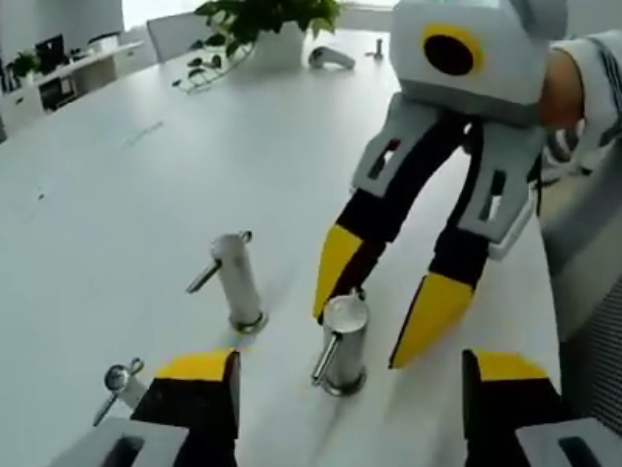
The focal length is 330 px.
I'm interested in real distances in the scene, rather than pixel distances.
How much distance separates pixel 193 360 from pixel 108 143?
511 millimetres

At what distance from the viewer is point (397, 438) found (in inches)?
5.79

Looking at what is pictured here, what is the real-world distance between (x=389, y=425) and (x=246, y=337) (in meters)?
0.103

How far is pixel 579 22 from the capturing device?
4.356 ft

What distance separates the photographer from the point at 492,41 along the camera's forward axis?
0.319 ft

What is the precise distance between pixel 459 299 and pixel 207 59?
1165mm

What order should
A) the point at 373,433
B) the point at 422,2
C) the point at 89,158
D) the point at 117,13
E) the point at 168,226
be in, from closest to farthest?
the point at 422,2 < the point at 373,433 < the point at 168,226 < the point at 89,158 < the point at 117,13

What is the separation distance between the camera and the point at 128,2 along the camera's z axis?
2881 millimetres

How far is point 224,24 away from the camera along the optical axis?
0.692 metres

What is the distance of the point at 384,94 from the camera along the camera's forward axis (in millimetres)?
601

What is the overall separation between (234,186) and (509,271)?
0.916 ft

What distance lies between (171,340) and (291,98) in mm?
496

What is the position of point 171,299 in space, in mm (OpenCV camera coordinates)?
(-103, 49, 225)

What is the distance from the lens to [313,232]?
281 millimetres

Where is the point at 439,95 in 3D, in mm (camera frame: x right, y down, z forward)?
(62, -68, 143)

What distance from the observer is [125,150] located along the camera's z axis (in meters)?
0.439

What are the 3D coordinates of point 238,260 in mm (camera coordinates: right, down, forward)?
(-38, 15, 171)

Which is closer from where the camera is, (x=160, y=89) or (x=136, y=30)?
(x=160, y=89)

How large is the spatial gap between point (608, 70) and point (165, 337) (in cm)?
33.8

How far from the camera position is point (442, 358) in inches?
7.17

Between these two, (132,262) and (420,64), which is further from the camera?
(132,262)

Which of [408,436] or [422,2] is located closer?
[422,2]

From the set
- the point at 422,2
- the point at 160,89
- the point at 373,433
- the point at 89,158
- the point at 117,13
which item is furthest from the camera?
the point at 117,13
